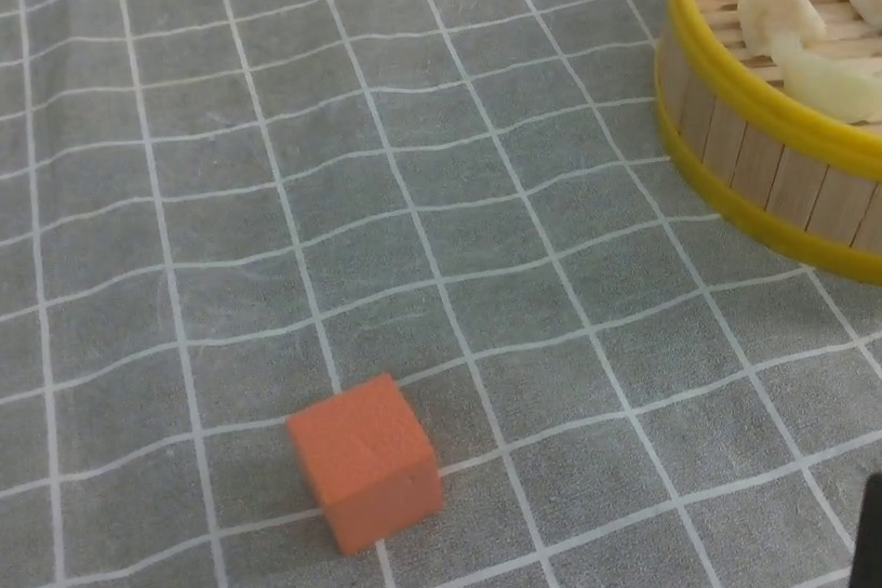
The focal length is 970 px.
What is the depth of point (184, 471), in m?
0.330
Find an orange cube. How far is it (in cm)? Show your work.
Position in the image: (363, 459)
Opposite edges: (336, 395), (402, 529)
Size in pixels = sqrt((402 - 336)^2 + (529 - 395)^2) = 149 px
Real size ≈ 4.9 cm
Distance = focal length * real size / size in pixels = 970 * 4.9 / 149 = 31.9 cm
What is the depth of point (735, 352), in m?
0.368
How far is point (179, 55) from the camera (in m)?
0.475
